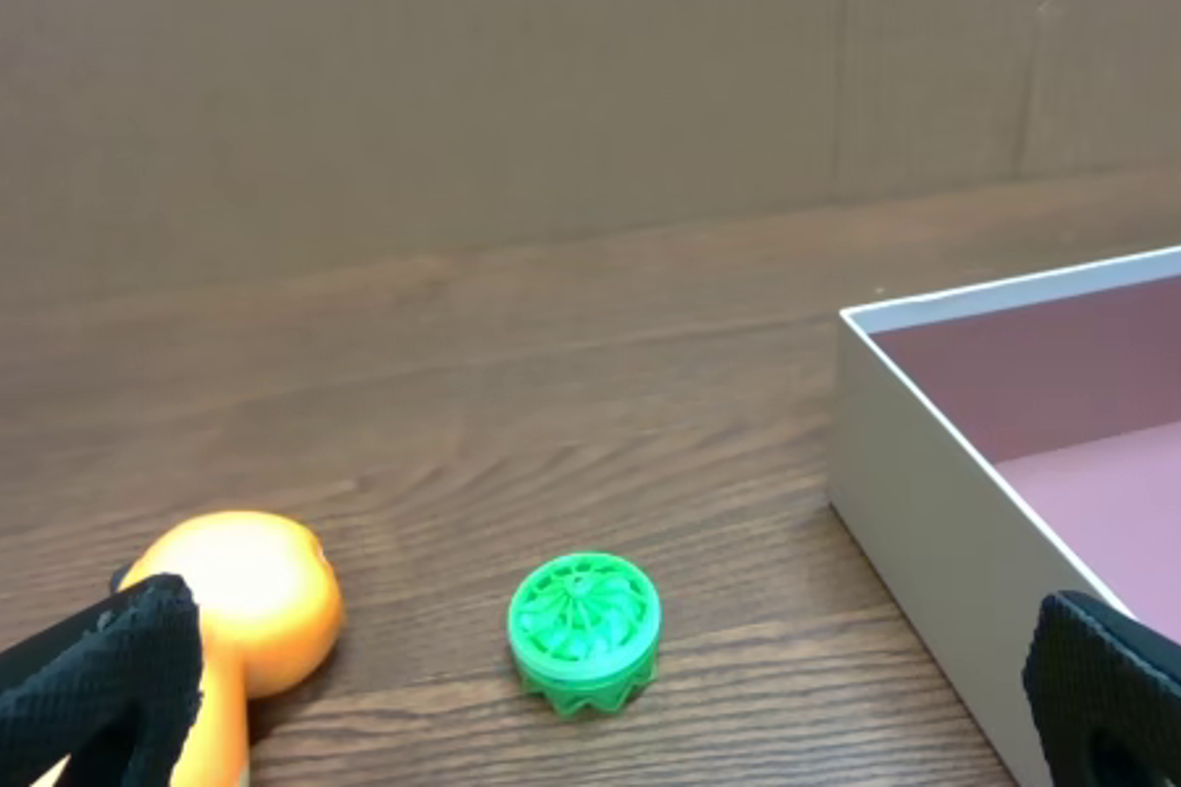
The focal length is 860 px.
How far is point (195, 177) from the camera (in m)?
0.55
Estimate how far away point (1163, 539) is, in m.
0.32
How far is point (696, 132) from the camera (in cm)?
58.5
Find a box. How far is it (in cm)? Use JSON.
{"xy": [1145, 431], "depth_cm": 37.3}
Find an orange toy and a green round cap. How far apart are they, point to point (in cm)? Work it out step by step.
Orange toy: at (245, 554), depth ≈ 27.2 cm
Green round cap: at (583, 620), depth ≈ 28.0 cm
Gap in the image plane ≈ 11.1 cm
Depth gap = 28.0 - 27.2 = 0.8 cm
Straight-line distance = sqrt(gap in the image plane^2 + depth gap^2) = sqrt(11.1^2 + 0.8^2) = 11.1 cm
